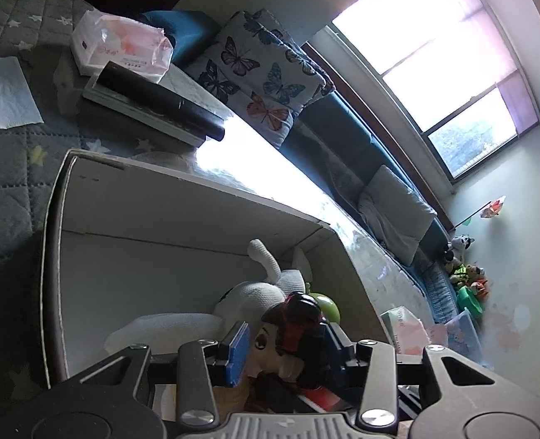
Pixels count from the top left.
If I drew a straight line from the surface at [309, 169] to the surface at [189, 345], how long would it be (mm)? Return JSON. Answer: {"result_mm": 1573}
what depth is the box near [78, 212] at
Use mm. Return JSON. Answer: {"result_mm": 165}
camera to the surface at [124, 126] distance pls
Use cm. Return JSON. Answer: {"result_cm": 28.3}
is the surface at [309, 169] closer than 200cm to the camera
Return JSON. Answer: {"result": true}
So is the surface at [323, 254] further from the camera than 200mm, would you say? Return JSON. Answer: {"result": true}
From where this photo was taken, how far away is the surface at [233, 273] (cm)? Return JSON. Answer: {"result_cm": 27.3}
